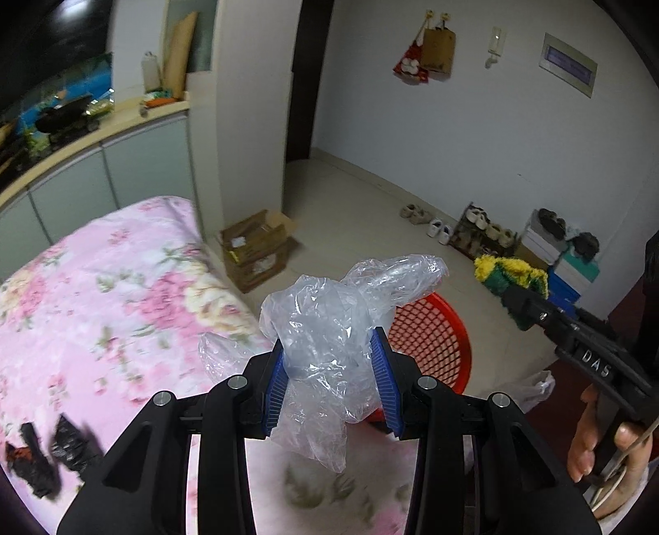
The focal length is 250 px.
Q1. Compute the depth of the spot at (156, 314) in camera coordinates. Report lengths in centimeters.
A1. Approximately 23.5 cm.

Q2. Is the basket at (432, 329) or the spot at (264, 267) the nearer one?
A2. The basket at (432, 329), it seems.

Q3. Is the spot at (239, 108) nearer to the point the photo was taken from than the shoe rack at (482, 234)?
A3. yes

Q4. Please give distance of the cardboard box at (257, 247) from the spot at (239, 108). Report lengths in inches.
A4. Roughly 22.1 in.

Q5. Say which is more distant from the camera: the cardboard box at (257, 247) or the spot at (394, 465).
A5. My answer is the cardboard box at (257, 247).

